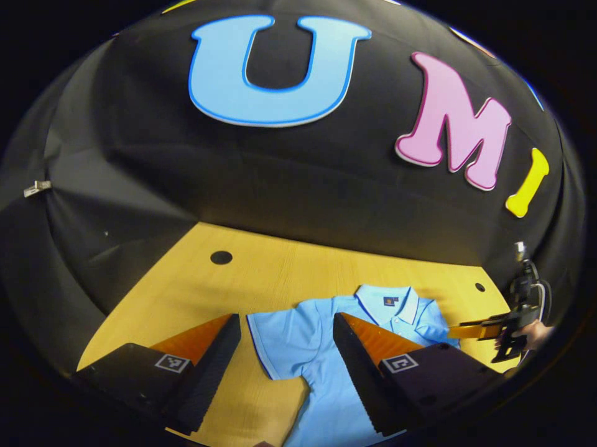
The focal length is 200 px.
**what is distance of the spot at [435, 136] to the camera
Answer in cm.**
27.0 cm.

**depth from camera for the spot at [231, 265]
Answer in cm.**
Maybe 42.3 cm.

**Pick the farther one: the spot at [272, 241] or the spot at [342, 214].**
The farther one is the spot at [272, 241].

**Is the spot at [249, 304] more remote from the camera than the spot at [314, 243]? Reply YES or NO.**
NO

